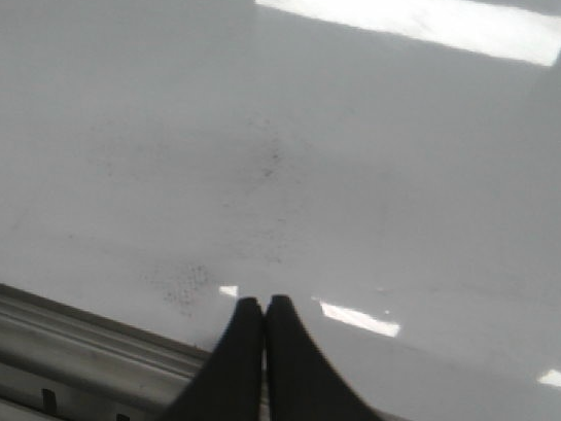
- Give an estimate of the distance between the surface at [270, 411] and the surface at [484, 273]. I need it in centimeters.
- 9.1 centimetres
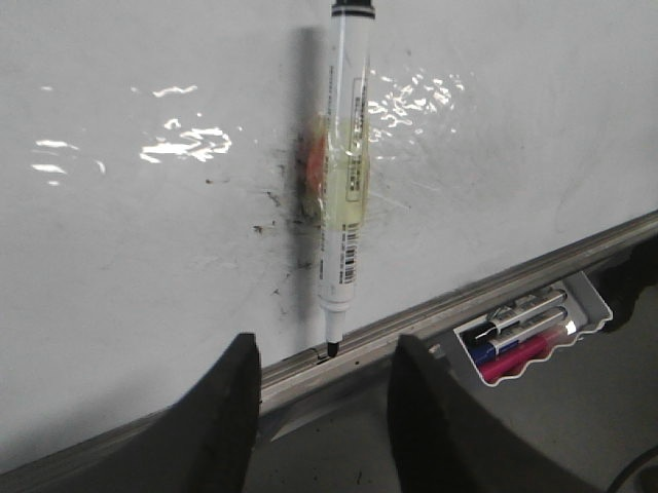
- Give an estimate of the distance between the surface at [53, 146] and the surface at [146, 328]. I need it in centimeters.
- 6.8 centimetres
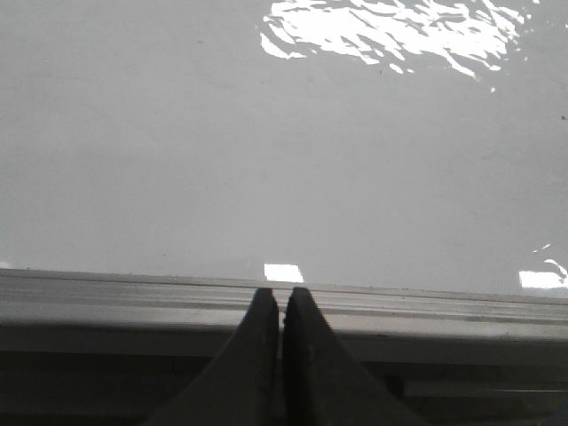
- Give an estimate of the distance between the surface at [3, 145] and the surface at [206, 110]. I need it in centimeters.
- 7.3 centimetres
